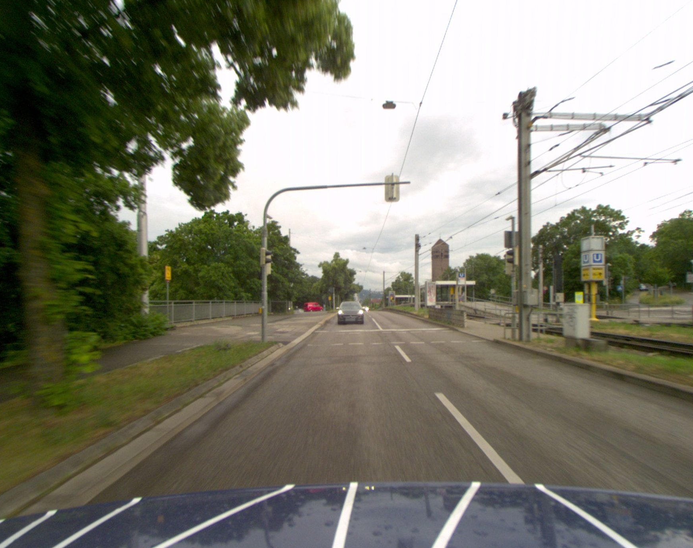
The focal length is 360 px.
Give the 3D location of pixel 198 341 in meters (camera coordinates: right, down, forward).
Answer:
(-5.54, 2.57, 13.53)

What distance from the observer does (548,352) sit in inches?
356

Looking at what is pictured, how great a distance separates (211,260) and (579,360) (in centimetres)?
3294

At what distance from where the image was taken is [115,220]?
38.9ft

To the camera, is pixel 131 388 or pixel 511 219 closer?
pixel 131 388

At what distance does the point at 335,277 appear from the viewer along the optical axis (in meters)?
71.3

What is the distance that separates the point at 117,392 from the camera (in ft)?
20.7

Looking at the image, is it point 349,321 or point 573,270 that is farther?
point 573,270

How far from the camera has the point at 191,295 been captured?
35.2 m

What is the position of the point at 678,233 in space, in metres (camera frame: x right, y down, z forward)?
(71.80, -8.66, 77.29)

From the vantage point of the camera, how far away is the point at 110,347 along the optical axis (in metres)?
11.8

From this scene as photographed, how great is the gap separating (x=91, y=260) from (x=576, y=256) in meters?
64.9

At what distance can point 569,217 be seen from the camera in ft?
185

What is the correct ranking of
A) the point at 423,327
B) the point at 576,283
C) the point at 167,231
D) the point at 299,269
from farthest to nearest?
the point at 576,283
the point at 299,269
the point at 167,231
the point at 423,327

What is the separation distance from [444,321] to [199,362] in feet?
48.3

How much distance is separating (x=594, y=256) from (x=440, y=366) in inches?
617

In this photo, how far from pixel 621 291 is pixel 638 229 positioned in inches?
367

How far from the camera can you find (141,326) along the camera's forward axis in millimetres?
13812

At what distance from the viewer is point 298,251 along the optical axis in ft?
129

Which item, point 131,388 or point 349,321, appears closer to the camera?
point 131,388

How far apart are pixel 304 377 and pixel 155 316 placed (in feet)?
32.3

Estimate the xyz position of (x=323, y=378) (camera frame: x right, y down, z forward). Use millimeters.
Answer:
(-492, 2238, 7571)

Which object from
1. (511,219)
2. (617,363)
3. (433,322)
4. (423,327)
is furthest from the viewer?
(433,322)
